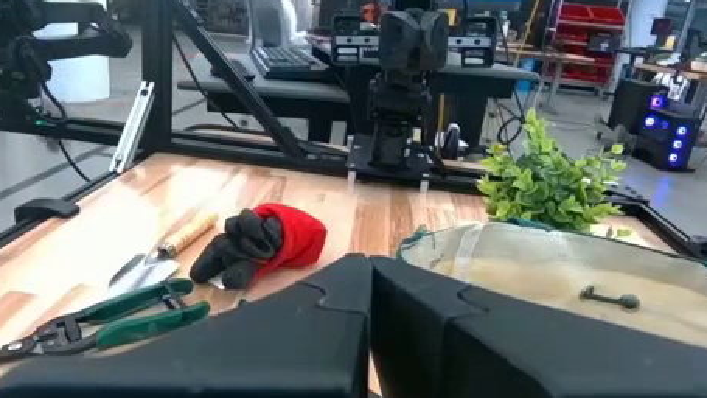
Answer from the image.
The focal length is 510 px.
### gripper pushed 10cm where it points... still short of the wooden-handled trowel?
yes

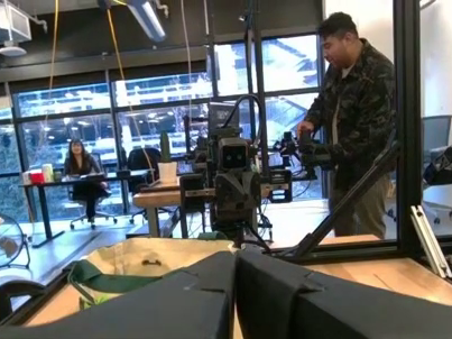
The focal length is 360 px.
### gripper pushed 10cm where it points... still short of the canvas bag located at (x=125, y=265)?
yes

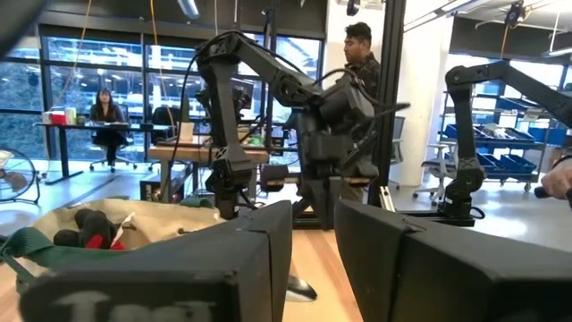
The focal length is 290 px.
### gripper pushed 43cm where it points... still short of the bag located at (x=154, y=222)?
no

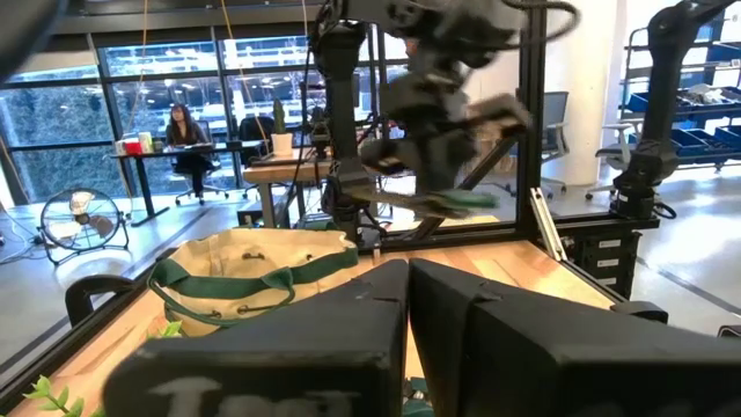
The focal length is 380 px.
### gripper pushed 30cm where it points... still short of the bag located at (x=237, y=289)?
no

